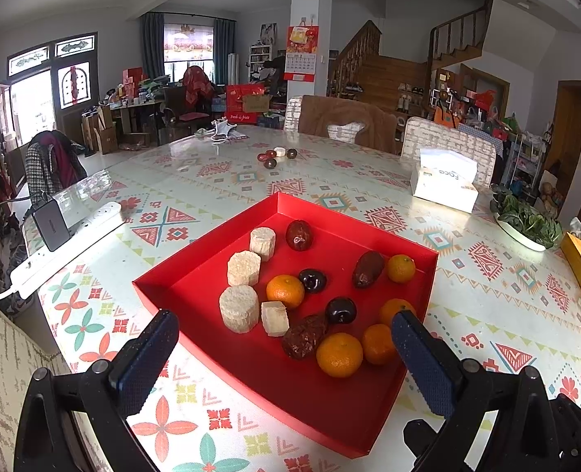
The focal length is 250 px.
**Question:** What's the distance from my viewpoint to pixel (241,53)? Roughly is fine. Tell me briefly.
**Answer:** Measured from the camera, pixel (241,53) is 5.71 m away.

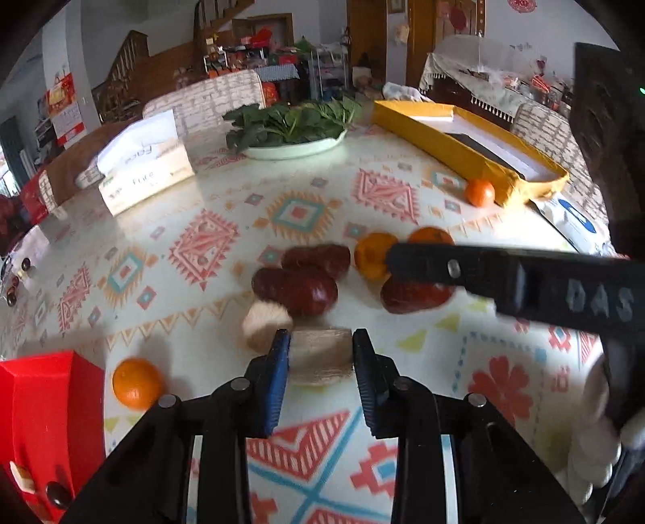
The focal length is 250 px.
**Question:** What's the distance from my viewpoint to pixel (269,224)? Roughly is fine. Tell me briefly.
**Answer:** Measured from the camera, pixel (269,224) is 0.22 m away.

